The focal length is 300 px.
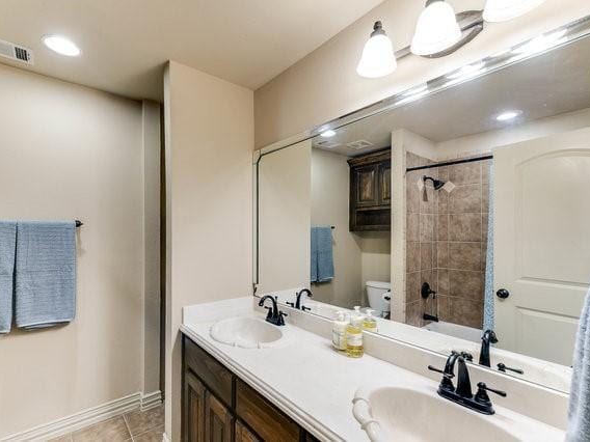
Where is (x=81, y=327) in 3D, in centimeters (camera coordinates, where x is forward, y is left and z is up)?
(199, 147, -73)

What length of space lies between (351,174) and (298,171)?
0.42 metres

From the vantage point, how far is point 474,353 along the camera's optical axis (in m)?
1.13

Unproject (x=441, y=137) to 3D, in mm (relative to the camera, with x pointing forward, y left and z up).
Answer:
(1245, -593, 339)

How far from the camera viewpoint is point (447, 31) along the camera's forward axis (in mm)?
1049

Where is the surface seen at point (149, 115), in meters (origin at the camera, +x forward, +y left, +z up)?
(2.28, 1.14, 0.82)

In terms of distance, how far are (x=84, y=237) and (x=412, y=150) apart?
2130mm

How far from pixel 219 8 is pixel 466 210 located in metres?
1.38

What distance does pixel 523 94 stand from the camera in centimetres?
104

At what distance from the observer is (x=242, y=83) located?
2033 mm

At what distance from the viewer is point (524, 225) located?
1.04 metres

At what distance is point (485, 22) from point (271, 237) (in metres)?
1.52

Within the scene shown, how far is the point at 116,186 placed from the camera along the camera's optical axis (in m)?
2.14

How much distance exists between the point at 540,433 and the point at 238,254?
1.63 m

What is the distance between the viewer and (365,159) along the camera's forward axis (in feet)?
5.00

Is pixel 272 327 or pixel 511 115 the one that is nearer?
pixel 511 115

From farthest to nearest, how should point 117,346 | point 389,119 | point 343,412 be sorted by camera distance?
point 117,346
point 389,119
point 343,412

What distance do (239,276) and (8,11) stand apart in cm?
178

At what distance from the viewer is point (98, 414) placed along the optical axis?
2045 mm

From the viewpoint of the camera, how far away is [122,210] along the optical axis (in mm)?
2160

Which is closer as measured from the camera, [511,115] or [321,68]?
[511,115]

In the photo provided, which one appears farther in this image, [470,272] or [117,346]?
[117,346]

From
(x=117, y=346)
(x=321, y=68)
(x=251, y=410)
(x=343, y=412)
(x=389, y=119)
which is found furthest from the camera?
(x=117, y=346)
